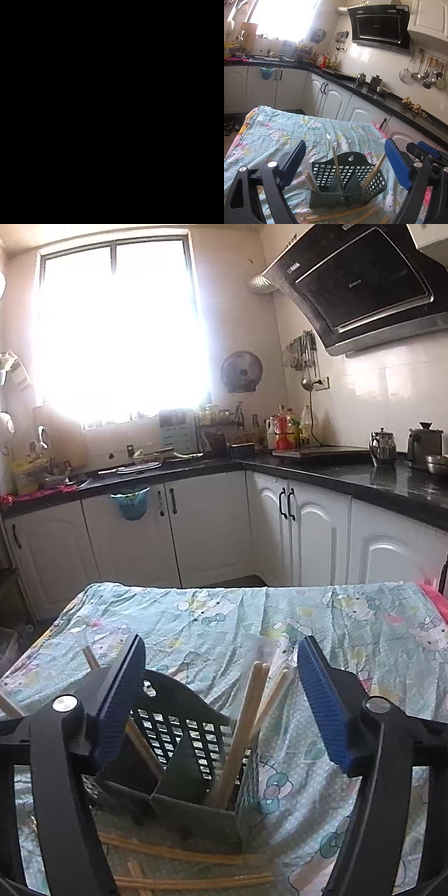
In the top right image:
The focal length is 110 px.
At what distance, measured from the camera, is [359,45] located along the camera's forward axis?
150.3cm

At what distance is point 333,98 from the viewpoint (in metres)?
1.154

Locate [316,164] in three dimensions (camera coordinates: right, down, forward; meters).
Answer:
(-0.045, 0.116, 0.236)

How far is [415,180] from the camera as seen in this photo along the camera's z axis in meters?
0.057

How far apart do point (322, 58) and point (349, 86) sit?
1046 mm

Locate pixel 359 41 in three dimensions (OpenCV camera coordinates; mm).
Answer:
(322, -1014, 1403)

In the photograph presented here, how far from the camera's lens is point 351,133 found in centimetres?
59.5

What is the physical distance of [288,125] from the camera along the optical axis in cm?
50.8

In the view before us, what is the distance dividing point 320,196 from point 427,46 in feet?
4.785

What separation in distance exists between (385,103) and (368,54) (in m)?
0.990

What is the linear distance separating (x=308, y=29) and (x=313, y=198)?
2.179 m

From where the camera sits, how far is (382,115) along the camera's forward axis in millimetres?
770

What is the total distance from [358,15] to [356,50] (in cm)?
56.8

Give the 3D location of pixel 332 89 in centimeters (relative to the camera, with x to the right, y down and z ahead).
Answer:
(-4.2, -22.9, 115.8)

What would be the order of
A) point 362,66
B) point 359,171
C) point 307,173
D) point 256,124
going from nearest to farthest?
point 307,173
point 359,171
point 256,124
point 362,66

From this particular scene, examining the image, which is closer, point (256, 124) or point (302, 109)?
point (256, 124)

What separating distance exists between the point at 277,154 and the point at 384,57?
1.467 metres

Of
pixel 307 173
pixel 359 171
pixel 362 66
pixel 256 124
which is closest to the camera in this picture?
pixel 307 173

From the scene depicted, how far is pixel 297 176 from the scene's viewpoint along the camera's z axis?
29.4 cm

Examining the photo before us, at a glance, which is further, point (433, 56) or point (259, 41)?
point (259, 41)

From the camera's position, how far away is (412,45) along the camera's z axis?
0.939 metres

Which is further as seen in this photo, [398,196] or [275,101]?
[275,101]

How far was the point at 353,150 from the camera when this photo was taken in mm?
483
